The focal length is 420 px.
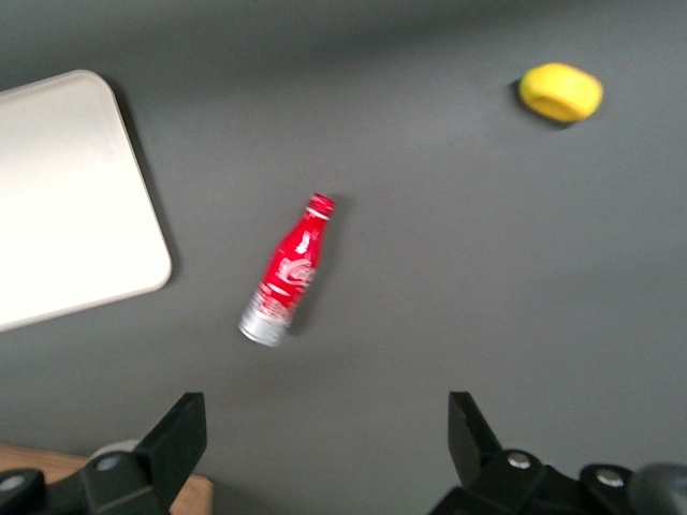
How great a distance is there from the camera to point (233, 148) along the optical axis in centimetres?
49.4

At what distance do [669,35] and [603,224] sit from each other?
0.218m

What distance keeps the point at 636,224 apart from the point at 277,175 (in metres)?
0.436

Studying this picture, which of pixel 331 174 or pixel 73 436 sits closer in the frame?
pixel 331 174

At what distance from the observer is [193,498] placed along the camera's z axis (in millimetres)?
528

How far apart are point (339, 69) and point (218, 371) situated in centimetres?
40.5

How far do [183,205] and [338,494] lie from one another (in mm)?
435

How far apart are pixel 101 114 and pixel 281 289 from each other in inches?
11.89

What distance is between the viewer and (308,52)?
474 millimetres

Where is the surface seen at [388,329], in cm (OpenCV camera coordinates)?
(5.0, 9.1, 52.3)

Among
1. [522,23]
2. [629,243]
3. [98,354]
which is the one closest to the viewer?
[522,23]

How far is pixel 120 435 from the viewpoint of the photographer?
1.825 feet

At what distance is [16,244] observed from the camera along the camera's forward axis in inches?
20.34

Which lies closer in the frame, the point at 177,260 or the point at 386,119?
the point at 386,119

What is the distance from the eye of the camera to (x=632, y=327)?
1.688ft

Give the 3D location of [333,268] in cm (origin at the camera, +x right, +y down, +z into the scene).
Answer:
(-1.9, 1.3, 51.3)

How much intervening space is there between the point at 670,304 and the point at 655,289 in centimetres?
2.8

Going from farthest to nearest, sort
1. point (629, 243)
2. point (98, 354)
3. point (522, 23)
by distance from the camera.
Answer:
point (98, 354) → point (629, 243) → point (522, 23)

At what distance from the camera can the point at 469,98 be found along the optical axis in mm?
477

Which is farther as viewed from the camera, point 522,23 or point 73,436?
point 73,436

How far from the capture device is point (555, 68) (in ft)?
1.414

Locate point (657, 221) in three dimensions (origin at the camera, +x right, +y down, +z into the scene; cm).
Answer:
(37.2, -4.4, 49.3)

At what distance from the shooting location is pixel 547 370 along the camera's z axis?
0.526 meters
